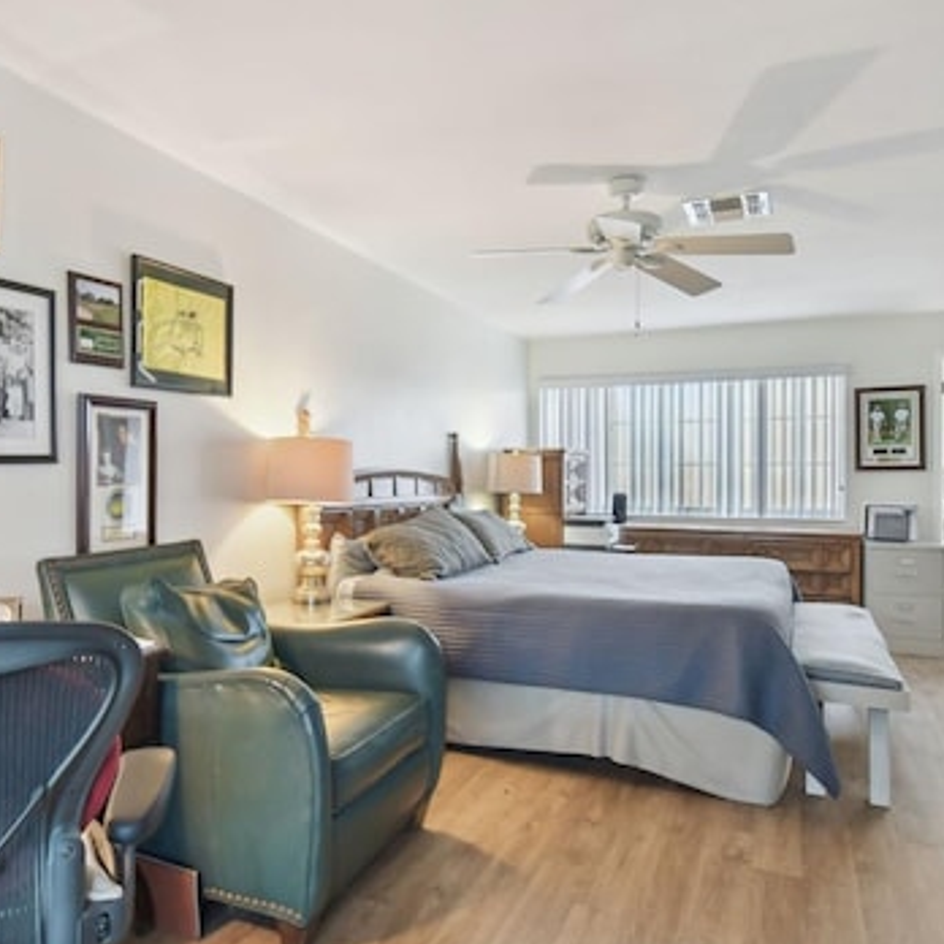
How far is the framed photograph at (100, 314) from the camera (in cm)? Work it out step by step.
Opposite edges: (95, 276), (98, 367)
True span: about 31.2 cm
Apparent span = sqrt((98 - 95)^2 + (367 - 276)^2) = 91 px
Focal length: about 740 px
Distance from the camera = focal length * true span / apparent span = 740 * 31.2 / 91 = 253.7 cm
